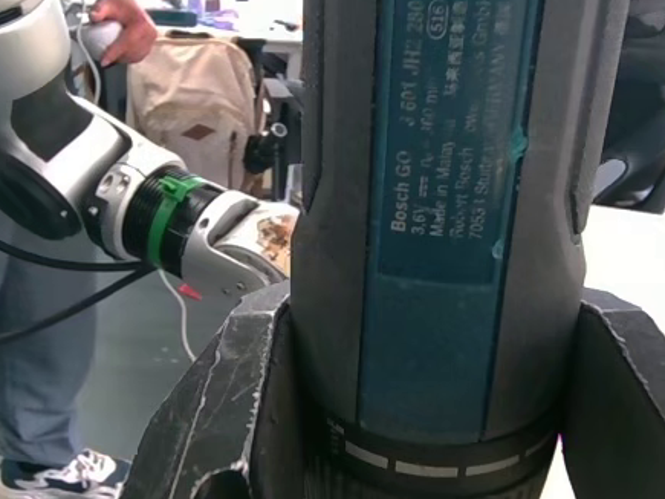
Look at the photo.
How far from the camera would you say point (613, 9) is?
I'd estimate 5.8 cm.

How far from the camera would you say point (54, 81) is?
I'd estimate 31.2 cm.

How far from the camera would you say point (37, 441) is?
I'd estimate 103.2 cm.

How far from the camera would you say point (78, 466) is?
I'd estimate 107.3 cm.

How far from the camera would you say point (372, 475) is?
I'd estimate 7.9 cm.

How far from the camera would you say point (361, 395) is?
I'd estimate 7.4 cm.

